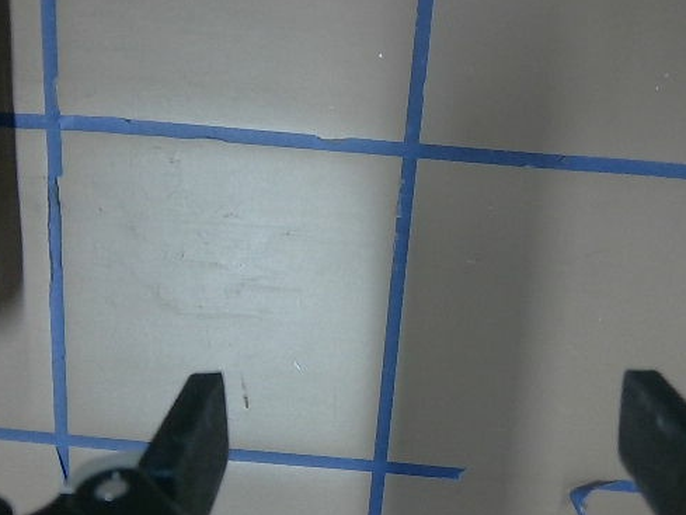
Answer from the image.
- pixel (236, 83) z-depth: 430 millimeters
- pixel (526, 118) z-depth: 423 millimeters
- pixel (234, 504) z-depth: 496 millimeters
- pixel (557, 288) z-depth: 445 millimeters
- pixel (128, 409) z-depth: 485 millimeters
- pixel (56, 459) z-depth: 497 millimeters
